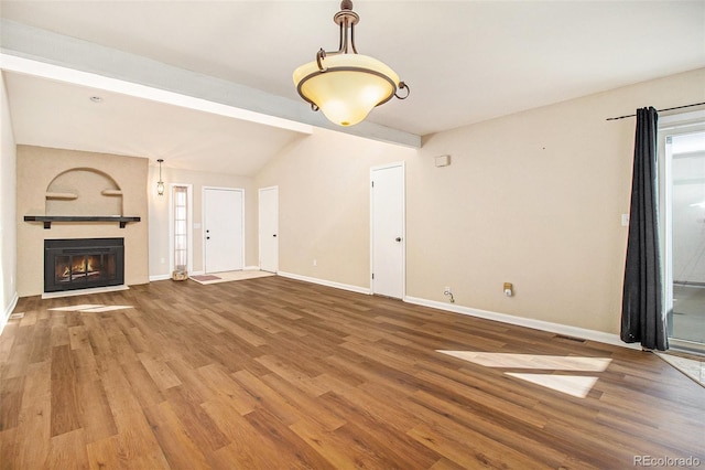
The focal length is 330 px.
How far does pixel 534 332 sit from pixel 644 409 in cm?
153

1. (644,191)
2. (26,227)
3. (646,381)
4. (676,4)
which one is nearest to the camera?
(676,4)

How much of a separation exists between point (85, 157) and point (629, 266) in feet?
27.1

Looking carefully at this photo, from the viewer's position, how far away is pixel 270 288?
6.17 metres

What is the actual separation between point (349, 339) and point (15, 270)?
226 inches

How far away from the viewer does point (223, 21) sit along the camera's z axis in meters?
2.05

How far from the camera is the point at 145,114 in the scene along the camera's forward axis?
5.16 metres

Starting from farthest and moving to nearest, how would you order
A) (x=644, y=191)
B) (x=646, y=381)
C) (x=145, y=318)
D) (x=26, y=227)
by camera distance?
1. (x=26, y=227)
2. (x=145, y=318)
3. (x=644, y=191)
4. (x=646, y=381)

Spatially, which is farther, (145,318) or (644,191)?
(145,318)

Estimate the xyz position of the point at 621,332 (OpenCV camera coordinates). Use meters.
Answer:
(2.57, 0.93, 3.11)

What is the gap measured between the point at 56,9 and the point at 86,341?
3.03 meters

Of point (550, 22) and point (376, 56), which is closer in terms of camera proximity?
point (550, 22)

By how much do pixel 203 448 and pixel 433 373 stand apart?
5.61 ft

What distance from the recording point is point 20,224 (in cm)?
538

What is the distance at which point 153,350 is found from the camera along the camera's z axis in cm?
315

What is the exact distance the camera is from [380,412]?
6.91ft

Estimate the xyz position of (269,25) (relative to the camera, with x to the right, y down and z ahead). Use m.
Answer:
(-0.54, -1.34, 2.10)

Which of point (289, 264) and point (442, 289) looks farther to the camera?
point (289, 264)

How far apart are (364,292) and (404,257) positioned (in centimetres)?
108

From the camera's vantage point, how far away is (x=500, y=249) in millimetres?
4039

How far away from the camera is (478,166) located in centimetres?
422

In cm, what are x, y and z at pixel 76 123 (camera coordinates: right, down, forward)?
(-429, -174, 506)

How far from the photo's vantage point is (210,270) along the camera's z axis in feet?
26.2
